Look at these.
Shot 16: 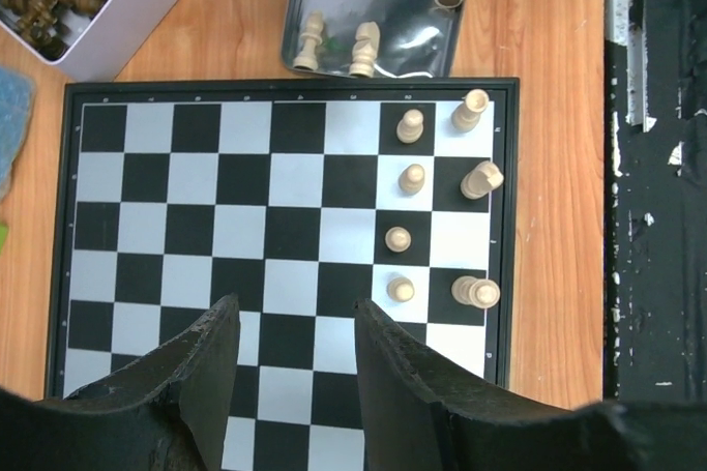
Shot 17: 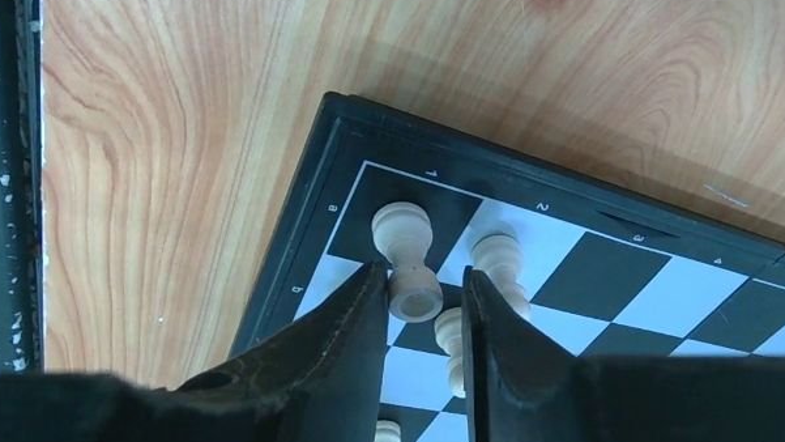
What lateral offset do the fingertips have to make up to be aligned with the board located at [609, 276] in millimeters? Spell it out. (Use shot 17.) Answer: sixty millimetres to the right
